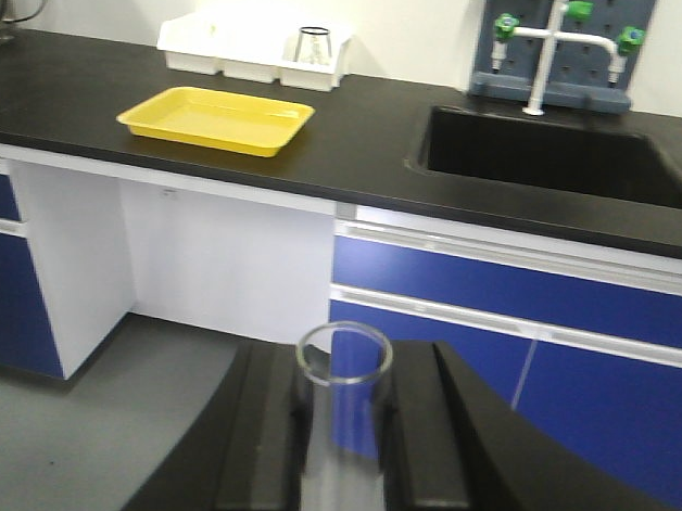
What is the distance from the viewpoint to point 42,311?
1.271m

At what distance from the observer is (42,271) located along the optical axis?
1.219 meters

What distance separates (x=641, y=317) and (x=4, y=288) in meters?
1.332

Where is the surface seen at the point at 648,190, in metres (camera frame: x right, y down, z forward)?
(0.658, -0.140, 1.155)

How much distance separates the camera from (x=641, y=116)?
1375mm

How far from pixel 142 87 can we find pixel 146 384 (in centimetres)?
77.1

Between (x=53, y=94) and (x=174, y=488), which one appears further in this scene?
(x=53, y=94)

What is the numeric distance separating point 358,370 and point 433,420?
0.023 m

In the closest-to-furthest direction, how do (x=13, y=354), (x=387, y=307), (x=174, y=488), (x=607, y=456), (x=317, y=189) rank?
1. (x=174, y=488)
2. (x=317, y=189)
3. (x=387, y=307)
4. (x=607, y=456)
5. (x=13, y=354)

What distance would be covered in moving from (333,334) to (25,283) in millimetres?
1328

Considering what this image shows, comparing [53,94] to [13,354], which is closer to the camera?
[53,94]

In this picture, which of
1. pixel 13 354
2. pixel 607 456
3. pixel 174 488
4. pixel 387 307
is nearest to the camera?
pixel 174 488

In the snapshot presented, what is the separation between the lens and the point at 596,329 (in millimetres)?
974

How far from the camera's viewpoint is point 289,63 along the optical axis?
1327mm

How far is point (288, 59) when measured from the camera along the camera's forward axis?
4.516 feet

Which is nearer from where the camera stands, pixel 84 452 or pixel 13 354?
pixel 84 452

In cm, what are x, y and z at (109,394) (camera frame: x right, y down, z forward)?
(-60.5, 36.3, 142.4)

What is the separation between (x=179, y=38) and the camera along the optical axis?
1444 millimetres

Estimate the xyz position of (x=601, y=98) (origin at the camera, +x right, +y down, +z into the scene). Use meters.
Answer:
(0.644, -0.391, 1.329)

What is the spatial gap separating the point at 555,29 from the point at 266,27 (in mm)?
772

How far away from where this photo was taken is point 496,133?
1314 millimetres

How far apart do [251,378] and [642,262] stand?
3.023ft

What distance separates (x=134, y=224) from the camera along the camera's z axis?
1508 millimetres
